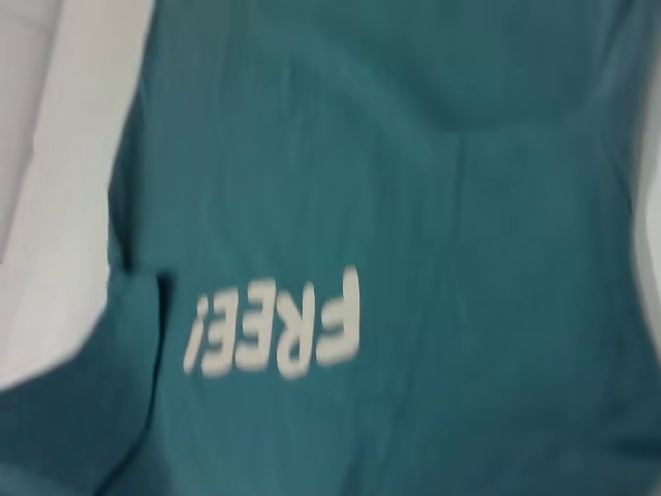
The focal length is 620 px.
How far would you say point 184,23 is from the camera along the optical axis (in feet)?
2.053

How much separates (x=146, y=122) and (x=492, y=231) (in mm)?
450

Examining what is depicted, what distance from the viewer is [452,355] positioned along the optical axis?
28.6cm

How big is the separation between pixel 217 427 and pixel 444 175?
0.722ft

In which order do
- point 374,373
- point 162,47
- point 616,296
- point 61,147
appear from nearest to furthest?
point 616,296
point 374,373
point 162,47
point 61,147

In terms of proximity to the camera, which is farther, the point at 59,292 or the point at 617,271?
the point at 59,292

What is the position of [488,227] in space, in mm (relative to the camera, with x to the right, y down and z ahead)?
(70, -10, 289)

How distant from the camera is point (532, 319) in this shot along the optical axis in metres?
0.263

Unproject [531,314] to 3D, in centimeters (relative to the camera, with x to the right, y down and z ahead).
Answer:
(8.2, 2.7, 26.4)

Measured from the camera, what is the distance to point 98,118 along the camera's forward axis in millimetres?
745

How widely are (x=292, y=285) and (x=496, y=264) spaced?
14.5cm

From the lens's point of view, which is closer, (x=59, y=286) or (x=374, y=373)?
(x=374, y=373)

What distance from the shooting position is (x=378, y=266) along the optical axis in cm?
33.5

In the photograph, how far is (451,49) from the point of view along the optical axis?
336 mm

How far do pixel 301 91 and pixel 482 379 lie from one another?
250 mm

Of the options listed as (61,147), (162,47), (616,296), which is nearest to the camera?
(616,296)

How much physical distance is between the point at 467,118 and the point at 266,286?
0.169 m

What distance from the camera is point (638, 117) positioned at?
0.252m

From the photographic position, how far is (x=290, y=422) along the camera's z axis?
356 mm

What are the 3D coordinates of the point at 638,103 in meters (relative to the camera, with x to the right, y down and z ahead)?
(0.121, -0.059, 0.254)

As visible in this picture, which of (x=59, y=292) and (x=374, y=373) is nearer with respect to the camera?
(x=374, y=373)

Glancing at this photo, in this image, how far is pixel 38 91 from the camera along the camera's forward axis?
0.975 metres

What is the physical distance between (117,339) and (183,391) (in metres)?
0.123
